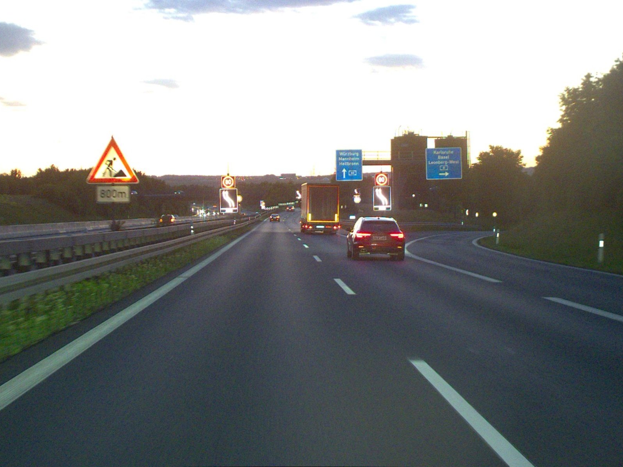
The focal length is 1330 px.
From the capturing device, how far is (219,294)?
81.4 feet

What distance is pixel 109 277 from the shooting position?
88.5ft

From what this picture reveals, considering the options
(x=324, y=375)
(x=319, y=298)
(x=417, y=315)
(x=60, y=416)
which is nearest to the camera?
(x=60, y=416)

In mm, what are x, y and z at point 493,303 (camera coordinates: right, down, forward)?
(3119, 1193, 22916)

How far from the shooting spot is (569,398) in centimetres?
1093

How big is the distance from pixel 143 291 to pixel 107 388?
575 inches

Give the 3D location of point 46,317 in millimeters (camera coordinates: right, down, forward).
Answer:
(-3391, 1073, 16993)

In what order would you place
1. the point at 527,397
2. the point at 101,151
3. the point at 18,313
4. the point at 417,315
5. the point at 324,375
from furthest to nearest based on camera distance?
1. the point at 101,151
2. the point at 417,315
3. the point at 18,313
4. the point at 324,375
5. the point at 527,397

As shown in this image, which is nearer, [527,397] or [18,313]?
[527,397]

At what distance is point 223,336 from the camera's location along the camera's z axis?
1648 centimetres

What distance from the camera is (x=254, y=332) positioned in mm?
16804

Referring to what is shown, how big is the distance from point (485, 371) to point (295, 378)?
198cm

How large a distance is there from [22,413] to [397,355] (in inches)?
212

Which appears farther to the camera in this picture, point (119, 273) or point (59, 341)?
point (119, 273)

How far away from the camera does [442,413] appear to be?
1012 centimetres

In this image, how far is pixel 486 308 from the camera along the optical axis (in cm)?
2177

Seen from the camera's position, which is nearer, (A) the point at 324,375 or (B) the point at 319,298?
(A) the point at 324,375

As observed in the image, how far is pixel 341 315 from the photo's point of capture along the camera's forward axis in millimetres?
19669

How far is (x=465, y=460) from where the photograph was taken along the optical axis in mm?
8303

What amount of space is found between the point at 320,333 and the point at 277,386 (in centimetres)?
514

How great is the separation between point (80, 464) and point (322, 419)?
229cm

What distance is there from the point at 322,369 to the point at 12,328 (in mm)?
4850

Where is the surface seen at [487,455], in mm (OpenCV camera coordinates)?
(1092, 1370, 8317)
